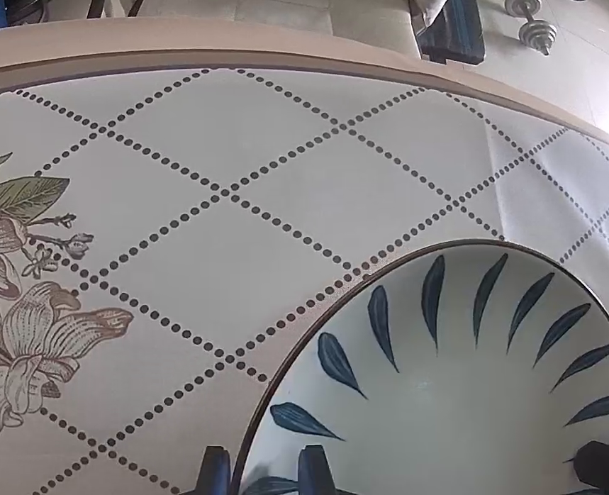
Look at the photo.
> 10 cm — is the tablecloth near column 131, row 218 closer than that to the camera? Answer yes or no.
no
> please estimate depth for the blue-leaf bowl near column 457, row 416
15.3 cm
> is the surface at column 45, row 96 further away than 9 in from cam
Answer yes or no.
no
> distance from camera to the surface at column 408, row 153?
20.0 cm
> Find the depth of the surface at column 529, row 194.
21.4 cm
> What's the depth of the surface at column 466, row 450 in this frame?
15.3 cm
